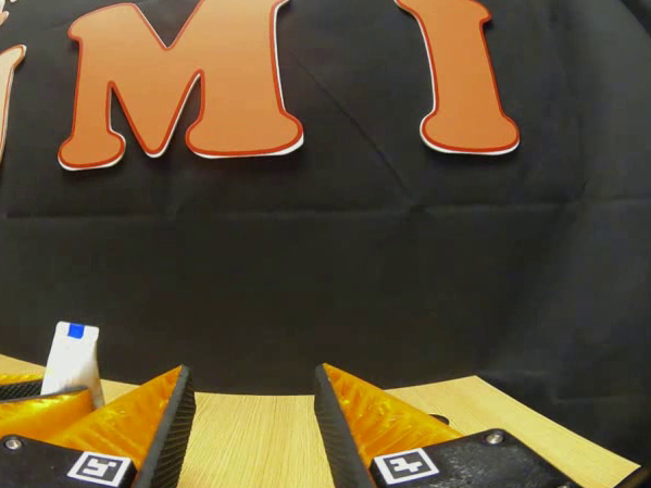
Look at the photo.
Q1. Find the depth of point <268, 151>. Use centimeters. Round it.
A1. About 42 cm.

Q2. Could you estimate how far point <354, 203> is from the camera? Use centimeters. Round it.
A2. About 44 cm.

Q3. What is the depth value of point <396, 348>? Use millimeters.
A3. About 471 mm.

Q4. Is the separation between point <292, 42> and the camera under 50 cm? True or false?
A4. True.

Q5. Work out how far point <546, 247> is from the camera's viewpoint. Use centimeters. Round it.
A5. About 45 cm.

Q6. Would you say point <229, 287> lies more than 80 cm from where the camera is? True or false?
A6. False.

